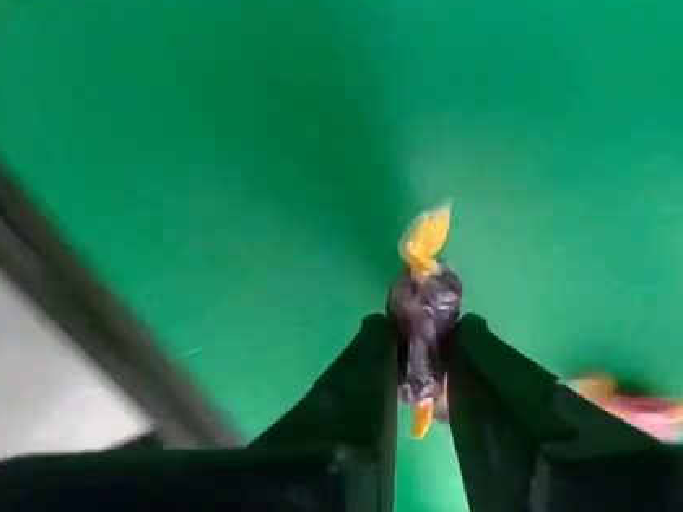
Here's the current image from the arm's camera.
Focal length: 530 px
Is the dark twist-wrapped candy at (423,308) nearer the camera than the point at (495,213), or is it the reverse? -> That's the dark twist-wrapped candy at (423,308).
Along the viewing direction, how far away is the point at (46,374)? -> Its depth is about 0.156 meters.
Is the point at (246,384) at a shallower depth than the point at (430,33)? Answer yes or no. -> No.
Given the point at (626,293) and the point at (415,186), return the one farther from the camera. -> The point at (626,293), by depth.
